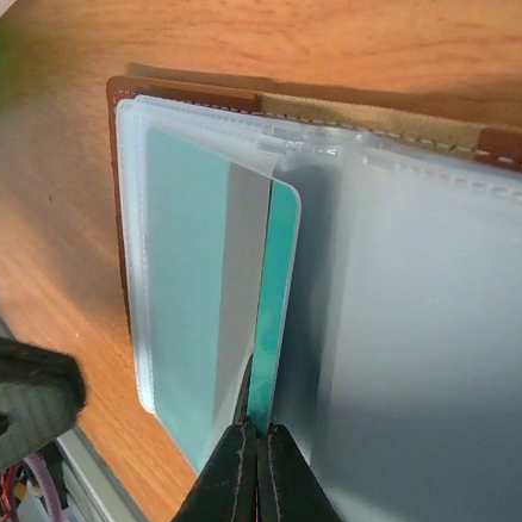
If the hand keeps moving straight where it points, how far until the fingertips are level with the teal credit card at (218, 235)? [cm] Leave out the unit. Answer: 2.0
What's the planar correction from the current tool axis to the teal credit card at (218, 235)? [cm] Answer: 0.8 left, then 3.8 up
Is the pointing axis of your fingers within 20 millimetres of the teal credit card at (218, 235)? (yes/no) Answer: No
